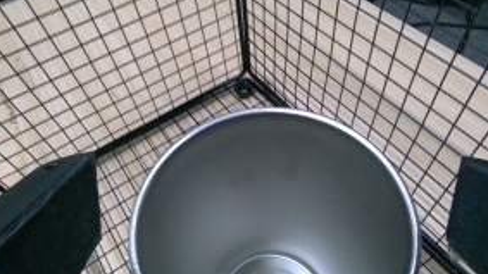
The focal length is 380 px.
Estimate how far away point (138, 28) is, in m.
0.376
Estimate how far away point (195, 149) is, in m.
0.140
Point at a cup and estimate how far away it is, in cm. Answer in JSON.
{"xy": [268, 217], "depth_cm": 19.2}
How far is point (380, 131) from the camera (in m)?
0.272
